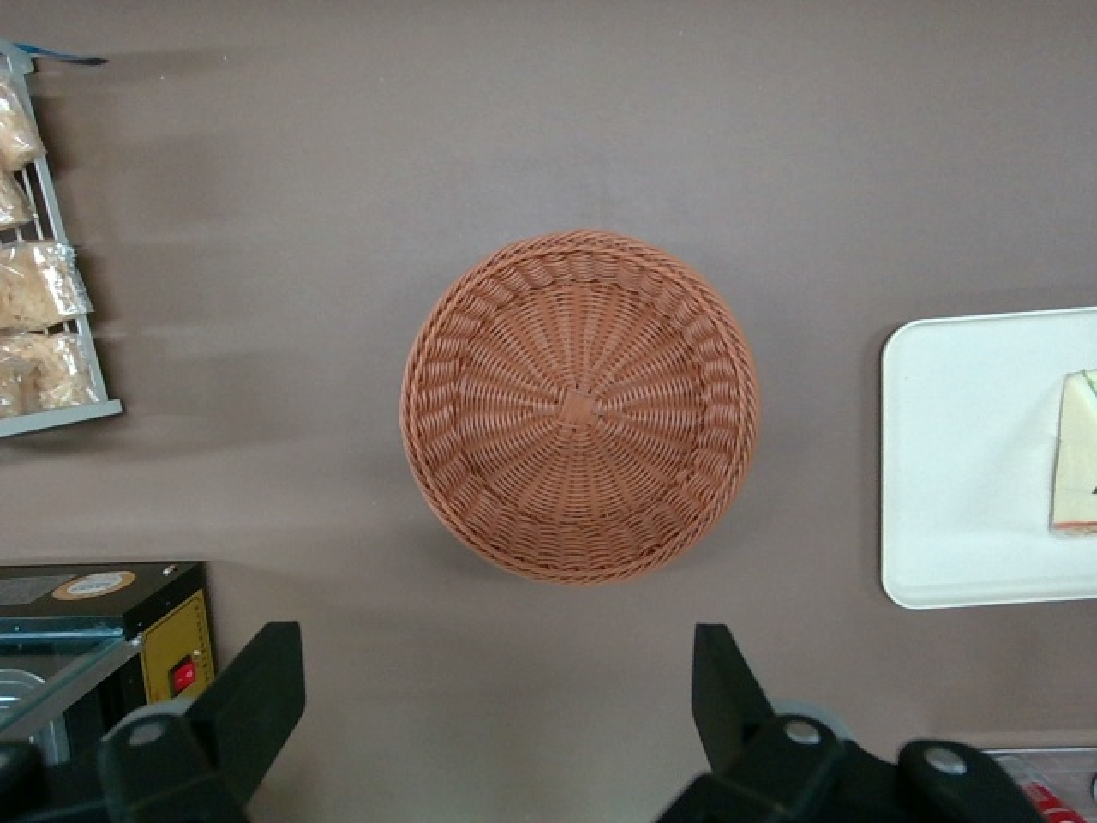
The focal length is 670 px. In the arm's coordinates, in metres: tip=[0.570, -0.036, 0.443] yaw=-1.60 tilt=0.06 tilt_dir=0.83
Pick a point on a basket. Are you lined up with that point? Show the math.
Basket: at (580, 395)
Where the gripper would land: (558, 417)
Offset right in the image ≈ 0.019 m
Offset up in the image ≈ 0.021 m
Image right, in the arm's axes = (cos(yaw), sin(yaw)) = (cos(-1.60), sin(-1.60)) = (-0.029, -1.000)
Image up, in the arm's axes = (-sin(yaw), cos(yaw)) = (1.000, -0.029)
Move = offset right × image right + offset up × image up = 0.019 × (-0.029, -1.000) + 0.021 × (1.000, -0.029) = (0.020, -0.020) m
Goal = tip + move = (0.570, -0.036) + (0.020, -0.020) = (0.590, -0.056) m
Length of the move = √(0.020² + (-0.020)²) = 0.028 m
Lined up (within 0.02 m)? 0.028 ≥ 0.02, so no
